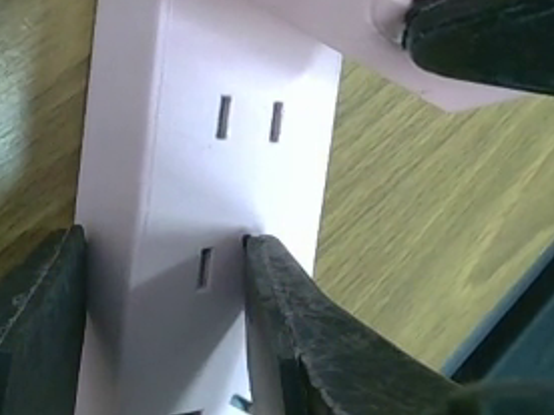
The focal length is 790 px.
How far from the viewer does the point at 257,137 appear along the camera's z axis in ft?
0.472

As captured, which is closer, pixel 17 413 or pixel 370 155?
pixel 17 413

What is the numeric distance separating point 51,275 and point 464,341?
170mm

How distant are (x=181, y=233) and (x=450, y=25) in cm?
6.3

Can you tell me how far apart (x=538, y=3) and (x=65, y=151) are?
0.312 ft

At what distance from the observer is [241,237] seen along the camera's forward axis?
145 millimetres

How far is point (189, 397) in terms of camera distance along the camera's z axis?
14.4cm

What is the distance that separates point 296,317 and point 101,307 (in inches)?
2.00

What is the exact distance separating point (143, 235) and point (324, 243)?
0.078 metres

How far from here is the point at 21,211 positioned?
145 millimetres

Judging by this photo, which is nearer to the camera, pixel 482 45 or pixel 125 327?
pixel 482 45

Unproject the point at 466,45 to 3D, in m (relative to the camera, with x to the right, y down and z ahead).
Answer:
(0.022, -0.019, 0.093)

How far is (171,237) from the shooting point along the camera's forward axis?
135mm

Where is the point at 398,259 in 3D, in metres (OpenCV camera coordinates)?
(0.033, 0.014, 0.224)

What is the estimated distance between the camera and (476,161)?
0.785 ft

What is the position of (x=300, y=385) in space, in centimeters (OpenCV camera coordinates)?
(0.2, 1.8, 8.0)

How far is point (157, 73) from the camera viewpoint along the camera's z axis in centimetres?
12.8

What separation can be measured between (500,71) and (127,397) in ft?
0.271

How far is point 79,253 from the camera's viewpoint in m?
0.136

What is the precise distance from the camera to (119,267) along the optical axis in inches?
5.28

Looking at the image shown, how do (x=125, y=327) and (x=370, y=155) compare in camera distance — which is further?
(x=370, y=155)

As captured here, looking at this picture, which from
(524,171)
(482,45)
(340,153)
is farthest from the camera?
(524,171)

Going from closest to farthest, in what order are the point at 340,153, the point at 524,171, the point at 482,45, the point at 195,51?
the point at 482,45 → the point at 195,51 → the point at 340,153 → the point at 524,171
